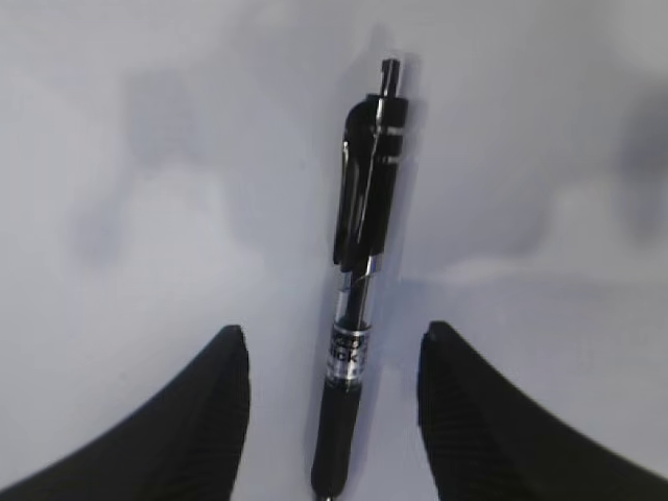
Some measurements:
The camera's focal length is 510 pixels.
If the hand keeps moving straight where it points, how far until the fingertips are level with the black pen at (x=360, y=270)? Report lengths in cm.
2.6 cm
